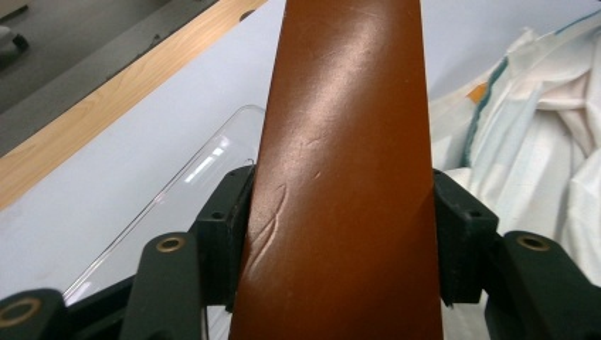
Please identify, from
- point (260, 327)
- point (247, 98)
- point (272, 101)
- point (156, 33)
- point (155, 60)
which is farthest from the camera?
point (156, 33)

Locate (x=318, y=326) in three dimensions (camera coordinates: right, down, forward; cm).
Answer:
(0.4, 3.5, 6.9)

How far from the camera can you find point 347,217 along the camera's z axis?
79mm

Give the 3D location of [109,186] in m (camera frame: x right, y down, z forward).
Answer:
(-0.191, 0.016, 0.306)

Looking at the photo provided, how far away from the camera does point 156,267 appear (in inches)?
2.38

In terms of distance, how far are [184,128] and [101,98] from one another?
14.7 centimetres

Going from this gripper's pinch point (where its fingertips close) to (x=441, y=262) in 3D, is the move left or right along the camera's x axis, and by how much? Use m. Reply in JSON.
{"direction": "right", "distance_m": 0.026}

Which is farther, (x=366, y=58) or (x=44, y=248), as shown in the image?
(x=44, y=248)

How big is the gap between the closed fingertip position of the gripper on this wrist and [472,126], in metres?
0.186

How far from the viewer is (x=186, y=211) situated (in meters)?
0.288

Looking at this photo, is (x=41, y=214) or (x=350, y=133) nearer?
(x=350, y=133)

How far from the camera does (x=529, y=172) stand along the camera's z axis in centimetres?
28.5

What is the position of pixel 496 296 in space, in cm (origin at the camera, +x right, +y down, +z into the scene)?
(4.2, 2.7, 6.5)

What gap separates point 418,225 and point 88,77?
1560mm

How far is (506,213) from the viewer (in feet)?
0.868

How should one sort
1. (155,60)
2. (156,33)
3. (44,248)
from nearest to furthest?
(44,248) < (155,60) < (156,33)

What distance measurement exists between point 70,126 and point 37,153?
0.149ft

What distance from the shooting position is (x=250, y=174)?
95 millimetres

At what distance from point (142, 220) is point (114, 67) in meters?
1.297

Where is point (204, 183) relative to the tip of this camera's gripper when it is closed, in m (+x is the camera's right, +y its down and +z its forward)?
(-0.104, 0.006, 0.189)

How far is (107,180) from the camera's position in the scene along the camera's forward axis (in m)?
0.309

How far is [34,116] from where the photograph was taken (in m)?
1.176

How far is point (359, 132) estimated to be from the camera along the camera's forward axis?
88 mm

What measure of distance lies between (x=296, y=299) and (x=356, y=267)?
0.016 meters

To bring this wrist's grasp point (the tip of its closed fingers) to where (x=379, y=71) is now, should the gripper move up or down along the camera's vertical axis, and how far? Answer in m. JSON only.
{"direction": "up", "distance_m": 0.038}

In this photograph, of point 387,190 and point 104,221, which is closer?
point 387,190

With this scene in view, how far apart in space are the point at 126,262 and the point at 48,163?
17.8 cm
